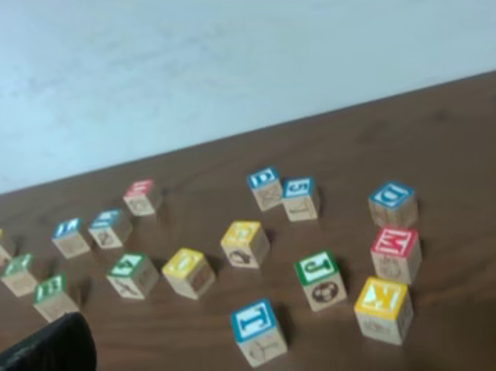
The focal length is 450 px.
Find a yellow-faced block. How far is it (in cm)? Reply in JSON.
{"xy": [384, 311], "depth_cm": 30.1}
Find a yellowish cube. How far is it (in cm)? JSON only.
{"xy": [246, 242], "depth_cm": 39.8}
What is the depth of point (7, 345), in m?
0.418
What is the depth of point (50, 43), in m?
0.573
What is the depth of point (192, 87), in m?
0.607
